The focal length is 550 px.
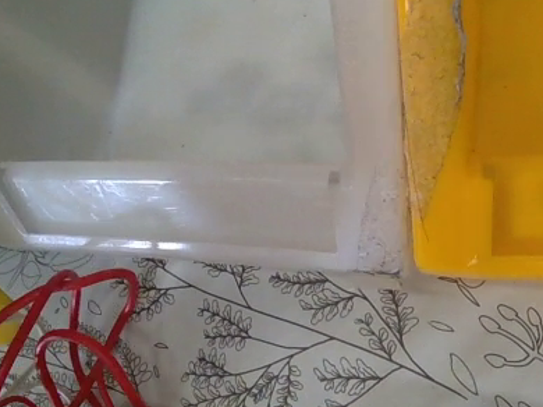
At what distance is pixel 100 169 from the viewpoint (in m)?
0.139

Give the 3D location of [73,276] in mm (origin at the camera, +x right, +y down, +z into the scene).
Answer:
(-67, 25, 186)

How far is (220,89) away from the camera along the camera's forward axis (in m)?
0.181

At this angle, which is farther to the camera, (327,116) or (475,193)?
(327,116)

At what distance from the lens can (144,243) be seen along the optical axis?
146 millimetres

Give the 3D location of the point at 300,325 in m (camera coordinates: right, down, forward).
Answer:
(0.008, 0.035, 0.155)

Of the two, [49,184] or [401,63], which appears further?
[49,184]

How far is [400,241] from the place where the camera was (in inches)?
4.40

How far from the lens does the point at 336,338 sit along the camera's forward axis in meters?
0.150

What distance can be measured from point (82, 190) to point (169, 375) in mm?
63

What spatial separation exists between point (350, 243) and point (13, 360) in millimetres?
120

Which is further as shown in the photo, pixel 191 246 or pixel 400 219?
pixel 191 246

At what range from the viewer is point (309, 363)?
0.496 ft

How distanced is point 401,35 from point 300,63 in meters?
0.088

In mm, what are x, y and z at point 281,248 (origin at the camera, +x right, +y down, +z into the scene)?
(3, 11, 129)

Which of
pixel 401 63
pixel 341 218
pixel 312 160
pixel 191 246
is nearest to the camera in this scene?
pixel 401 63

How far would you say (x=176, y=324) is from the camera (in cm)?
17.0

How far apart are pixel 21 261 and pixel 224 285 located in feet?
0.274

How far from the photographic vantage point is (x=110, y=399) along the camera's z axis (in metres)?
0.169

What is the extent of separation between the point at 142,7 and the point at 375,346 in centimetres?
14.3

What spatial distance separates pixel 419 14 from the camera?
0.272 ft

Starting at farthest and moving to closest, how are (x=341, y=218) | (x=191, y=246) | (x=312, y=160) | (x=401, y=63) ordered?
(x=312, y=160), (x=191, y=246), (x=341, y=218), (x=401, y=63)

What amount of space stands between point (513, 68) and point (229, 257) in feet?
0.295
